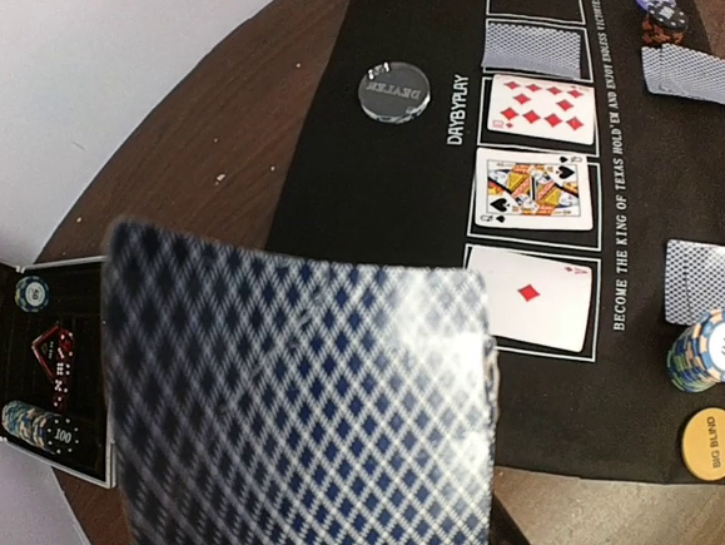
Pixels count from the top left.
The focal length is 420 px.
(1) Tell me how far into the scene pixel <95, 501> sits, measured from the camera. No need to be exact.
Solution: Close to 31 centimeters.
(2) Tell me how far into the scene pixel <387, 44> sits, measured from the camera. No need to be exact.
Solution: Close to 35 centimeters.
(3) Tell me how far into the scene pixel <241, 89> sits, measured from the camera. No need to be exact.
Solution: Close to 40 centimeters.
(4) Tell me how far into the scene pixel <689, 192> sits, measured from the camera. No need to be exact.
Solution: Close to 25 centimeters.
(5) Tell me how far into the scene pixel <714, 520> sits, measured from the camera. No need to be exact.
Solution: Close to 18 centimeters.
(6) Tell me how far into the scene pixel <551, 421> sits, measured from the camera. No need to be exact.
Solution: Close to 23 centimeters.
